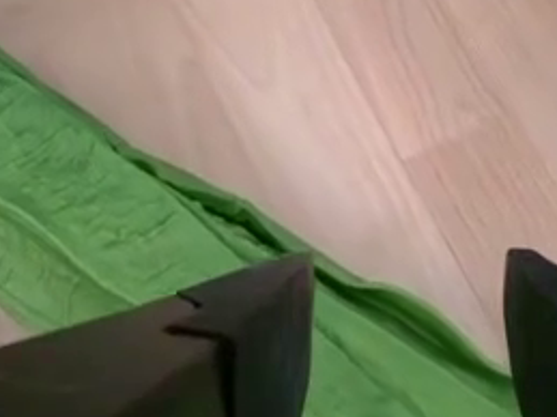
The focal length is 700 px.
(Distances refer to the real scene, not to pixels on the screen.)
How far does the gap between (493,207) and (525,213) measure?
1.2 cm

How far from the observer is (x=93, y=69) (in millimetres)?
252

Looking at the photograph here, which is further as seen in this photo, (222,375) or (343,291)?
(343,291)

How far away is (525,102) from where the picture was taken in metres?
0.25

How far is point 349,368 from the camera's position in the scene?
194 mm

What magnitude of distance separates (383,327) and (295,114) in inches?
3.37

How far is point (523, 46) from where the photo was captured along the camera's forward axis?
0.25 meters

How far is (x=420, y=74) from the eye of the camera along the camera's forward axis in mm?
252

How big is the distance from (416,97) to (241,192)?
0.237 feet

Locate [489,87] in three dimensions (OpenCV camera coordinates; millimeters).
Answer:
(79, -45, 251)

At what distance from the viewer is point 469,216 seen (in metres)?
0.24

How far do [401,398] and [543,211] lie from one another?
0.09 metres

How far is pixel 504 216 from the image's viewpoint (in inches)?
9.48

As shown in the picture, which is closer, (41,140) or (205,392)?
(205,392)

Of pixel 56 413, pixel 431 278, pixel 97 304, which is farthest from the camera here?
pixel 431 278

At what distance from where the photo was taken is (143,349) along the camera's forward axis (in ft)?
0.20

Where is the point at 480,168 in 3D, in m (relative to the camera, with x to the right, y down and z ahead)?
(0.073, -0.014, 0.244)

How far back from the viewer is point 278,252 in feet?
0.68

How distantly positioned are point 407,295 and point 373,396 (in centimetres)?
3.4

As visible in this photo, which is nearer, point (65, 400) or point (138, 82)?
point (65, 400)

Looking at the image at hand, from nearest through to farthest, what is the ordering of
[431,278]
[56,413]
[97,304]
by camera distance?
1. [56,413]
2. [97,304]
3. [431,278]

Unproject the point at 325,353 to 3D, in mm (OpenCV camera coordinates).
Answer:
(14, 40, 193)

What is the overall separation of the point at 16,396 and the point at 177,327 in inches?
0.87
